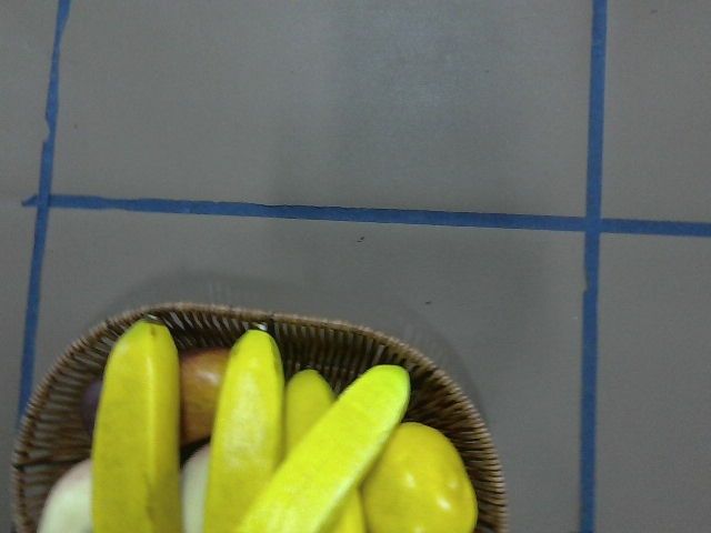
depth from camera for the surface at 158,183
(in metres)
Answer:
0.380 meters
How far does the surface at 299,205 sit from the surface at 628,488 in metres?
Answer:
0.296 meters
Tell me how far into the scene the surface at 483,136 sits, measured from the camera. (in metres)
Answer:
0.363 meters
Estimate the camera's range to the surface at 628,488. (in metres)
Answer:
0.342 meters
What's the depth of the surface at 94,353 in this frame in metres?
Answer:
0.338 meters
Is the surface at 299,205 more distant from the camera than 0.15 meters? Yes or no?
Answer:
yes
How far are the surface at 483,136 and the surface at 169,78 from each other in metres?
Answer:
0.236 meters
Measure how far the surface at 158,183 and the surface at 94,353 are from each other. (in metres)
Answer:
0.128 meters
